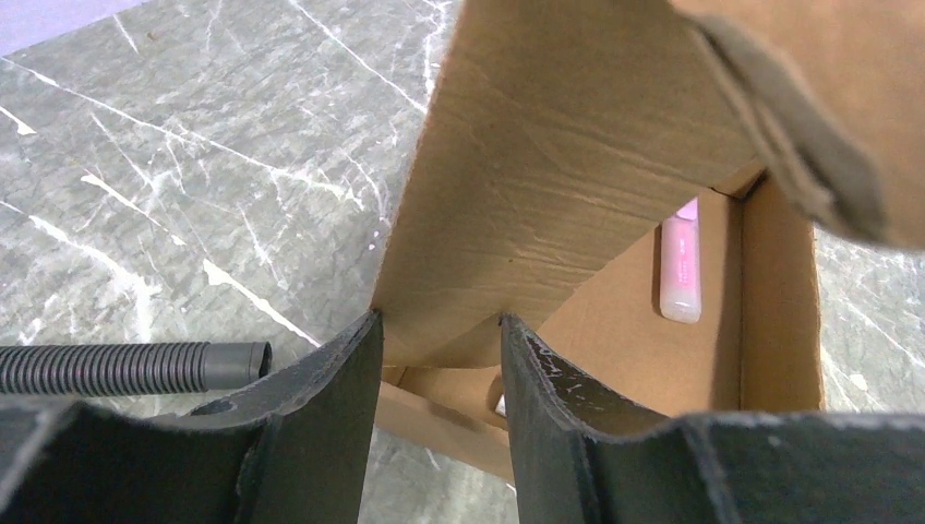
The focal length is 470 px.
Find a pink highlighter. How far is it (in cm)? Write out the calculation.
Location: (679, 292)
Edges: (661, 260), (698, 260)
Size in the image = 698 - 661 = 37 px
Real size ~ 2.3 cm
Distance from the camera = focal length * real size / size in the image = 470 * 2.3 / 37 = 29.2 cm
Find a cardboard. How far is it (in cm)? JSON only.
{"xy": [583, 131], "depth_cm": 8.5}
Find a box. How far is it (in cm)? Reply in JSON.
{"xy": [733, 360], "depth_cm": 27.5}
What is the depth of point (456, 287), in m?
0.134
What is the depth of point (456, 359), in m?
0.180
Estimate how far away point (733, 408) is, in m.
0.258
